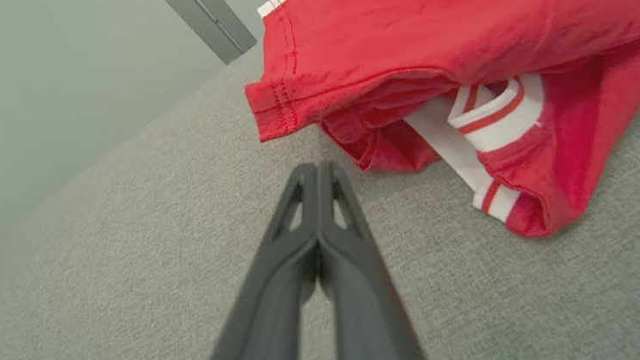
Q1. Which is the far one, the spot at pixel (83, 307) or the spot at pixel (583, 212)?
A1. The spot at pixel (83, 307) is the more distant one.

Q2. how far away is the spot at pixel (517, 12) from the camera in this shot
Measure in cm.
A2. Close to 14.6 cm.

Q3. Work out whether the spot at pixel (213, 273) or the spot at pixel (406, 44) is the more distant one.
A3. I'd go with the spot at pixel (213, 273).

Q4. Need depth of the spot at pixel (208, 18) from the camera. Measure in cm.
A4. Looks like 66.0 cm.

